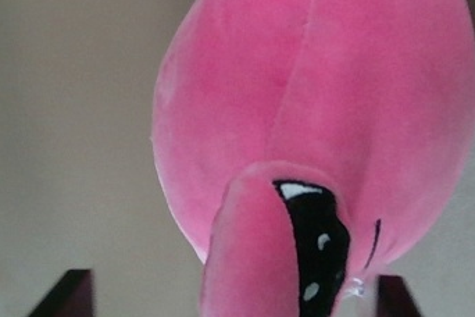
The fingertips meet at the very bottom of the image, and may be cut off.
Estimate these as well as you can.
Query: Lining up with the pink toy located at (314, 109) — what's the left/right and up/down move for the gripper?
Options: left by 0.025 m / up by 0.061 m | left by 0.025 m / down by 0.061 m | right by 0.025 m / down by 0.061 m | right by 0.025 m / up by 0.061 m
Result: right by 0.025 m / up by 0.061 m
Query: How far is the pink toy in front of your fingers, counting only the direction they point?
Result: 0.014 m
